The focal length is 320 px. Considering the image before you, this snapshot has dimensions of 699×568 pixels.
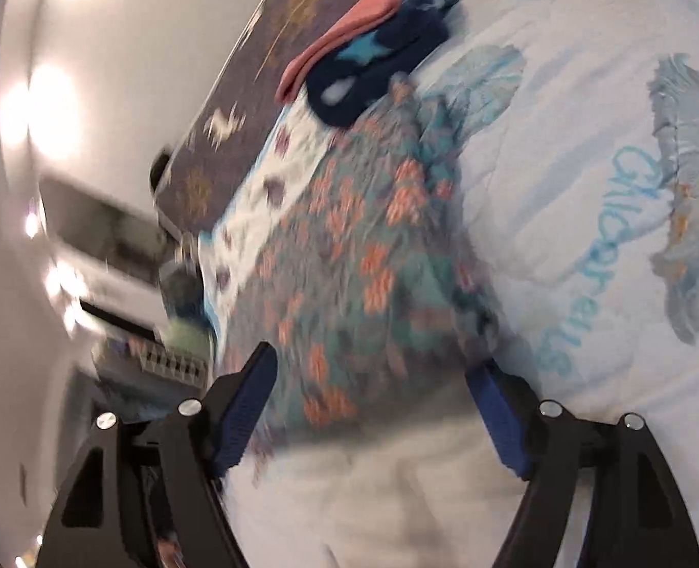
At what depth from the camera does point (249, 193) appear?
3.261 feet

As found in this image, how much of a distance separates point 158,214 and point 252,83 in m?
0.931

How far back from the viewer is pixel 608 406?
2.51 inches

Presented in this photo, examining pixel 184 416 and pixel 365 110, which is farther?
pixel 365 110

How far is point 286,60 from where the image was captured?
82.2 cm

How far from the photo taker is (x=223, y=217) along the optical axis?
125.9 cm

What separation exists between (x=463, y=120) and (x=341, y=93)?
205mm

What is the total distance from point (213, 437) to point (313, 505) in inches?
5.11

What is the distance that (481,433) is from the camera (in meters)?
0.096

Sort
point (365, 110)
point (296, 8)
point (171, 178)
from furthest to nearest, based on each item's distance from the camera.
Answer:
point (171, 178) > point (296, 8) > point (365, 110)

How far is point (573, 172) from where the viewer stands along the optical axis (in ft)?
0.319

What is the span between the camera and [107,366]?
11.161 ft

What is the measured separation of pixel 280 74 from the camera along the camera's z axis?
2.803ft

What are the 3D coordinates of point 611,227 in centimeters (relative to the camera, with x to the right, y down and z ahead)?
(9.0, -1.8, 7.9)

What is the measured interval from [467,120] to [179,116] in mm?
1585

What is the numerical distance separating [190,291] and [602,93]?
4.834 feet

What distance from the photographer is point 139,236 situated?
3520mm

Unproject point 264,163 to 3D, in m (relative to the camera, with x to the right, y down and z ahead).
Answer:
(-0.272, -0.372, 0.911)

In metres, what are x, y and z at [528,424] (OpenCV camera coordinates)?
(0.046, 0.038, 0.068)

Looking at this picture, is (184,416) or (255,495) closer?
(184,416)

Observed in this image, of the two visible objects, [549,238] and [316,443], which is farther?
[316,443]

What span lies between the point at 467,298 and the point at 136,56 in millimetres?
1722

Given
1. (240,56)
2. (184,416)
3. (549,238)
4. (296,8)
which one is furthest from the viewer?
(240,56)
